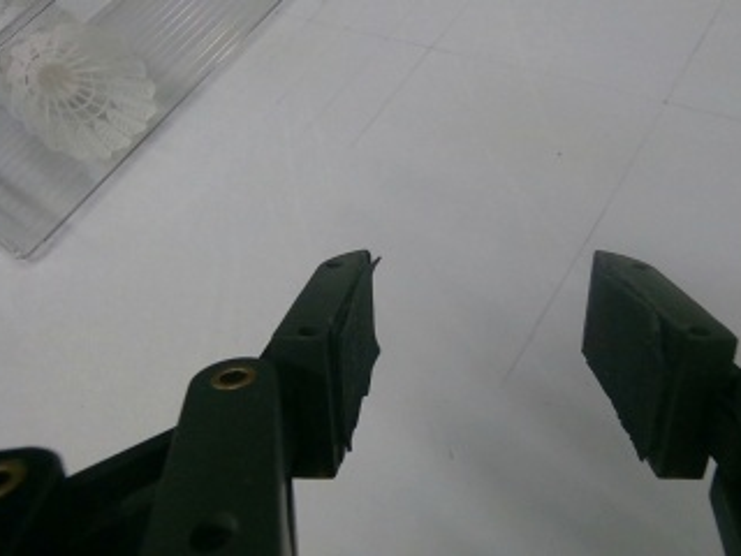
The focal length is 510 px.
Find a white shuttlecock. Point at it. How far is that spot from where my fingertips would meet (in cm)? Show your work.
Where the fingertips would meet: pixel (481, 307), depth ≈ 11.2 cm
White shuttlecock: pixel (103, 100), depth ≈ 29.2 cm
Forward = object depth − fingertip depth = 29.2 − 11.2 = 18.0 cm
Right of the fingertips ≈ -20.7 cm
Down from the fingertips ≈ -11.0 cm
Total distance = √(forward² + right² + down²) = √(18.0² + (-20.7)² + (-11.0)²) = 29.6 cm
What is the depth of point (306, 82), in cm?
26.9
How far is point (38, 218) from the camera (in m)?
0.27
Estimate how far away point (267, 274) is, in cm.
21.3
